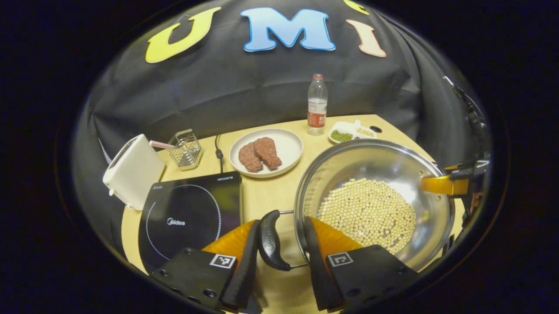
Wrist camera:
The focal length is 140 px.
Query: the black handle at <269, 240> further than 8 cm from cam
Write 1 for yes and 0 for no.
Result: 1
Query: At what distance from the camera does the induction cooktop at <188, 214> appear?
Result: 19.9 cm
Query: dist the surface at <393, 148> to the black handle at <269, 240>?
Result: 27.3 cm
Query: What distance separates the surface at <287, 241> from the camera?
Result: 20.2 cm
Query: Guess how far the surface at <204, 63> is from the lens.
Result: 31.1 cm
